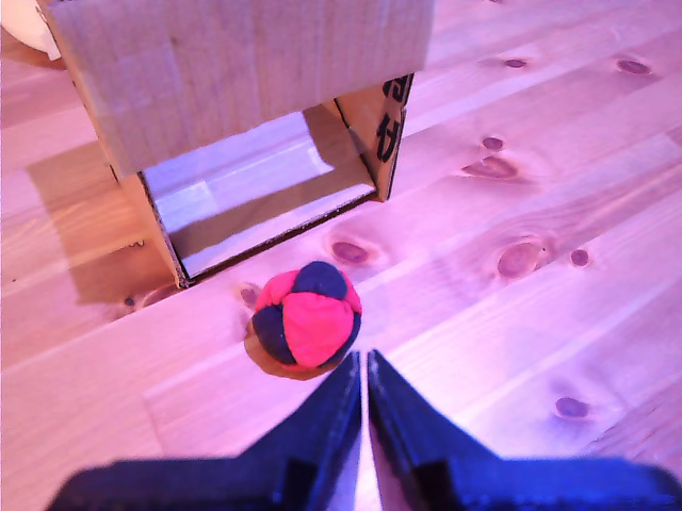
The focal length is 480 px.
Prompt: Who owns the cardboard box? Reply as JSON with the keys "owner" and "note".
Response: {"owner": null, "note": "The photo doesn't show who owns the box."}

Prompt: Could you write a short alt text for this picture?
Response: A two-coloured stitched ball rests on a wooden surface in front of an open cardboard box, with gripper jaws in the foreground.

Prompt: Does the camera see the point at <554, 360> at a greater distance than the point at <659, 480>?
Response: yes

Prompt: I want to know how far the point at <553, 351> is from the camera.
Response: 276 mm

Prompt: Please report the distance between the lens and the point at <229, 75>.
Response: 187 mm

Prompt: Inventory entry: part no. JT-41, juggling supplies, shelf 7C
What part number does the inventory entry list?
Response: The part number listed is JT-41.

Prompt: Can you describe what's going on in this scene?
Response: A gripper with two dark, tapered fingers points toward a small red and dark stitched ball on knotty wooden planks. Behind the ball is a cardboard box with an open front, and pinkish-purple light tints much of the surface.

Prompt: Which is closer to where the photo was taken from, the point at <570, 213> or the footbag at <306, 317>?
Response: the footbag at <306, 317>

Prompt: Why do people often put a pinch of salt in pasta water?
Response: Salt seasons the pasta from within as it absorbs the water while cooking.

